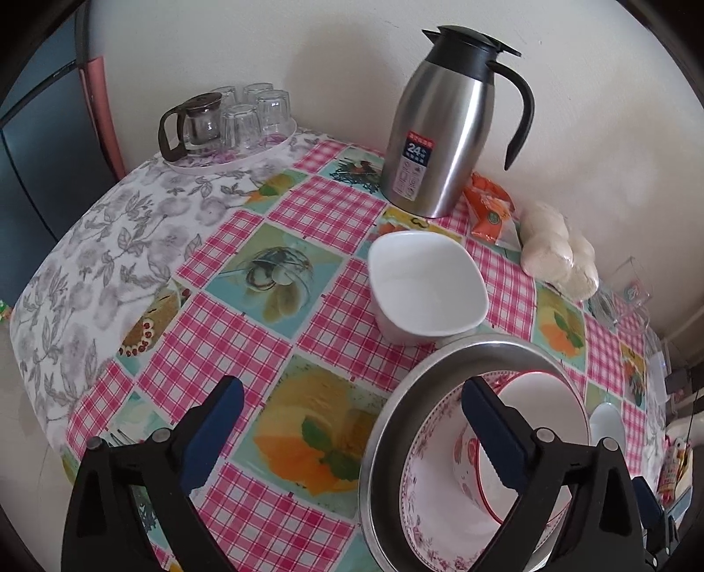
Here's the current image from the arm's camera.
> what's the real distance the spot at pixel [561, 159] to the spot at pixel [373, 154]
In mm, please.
about 350 millimeters
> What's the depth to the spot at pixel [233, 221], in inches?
about 12 inches
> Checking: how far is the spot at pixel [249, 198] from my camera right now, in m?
about 0.34 meters
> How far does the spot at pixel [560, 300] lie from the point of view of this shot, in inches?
about 13 inches
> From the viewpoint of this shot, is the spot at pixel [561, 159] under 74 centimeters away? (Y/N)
Y
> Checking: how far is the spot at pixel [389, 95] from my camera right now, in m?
about 0.38 meters
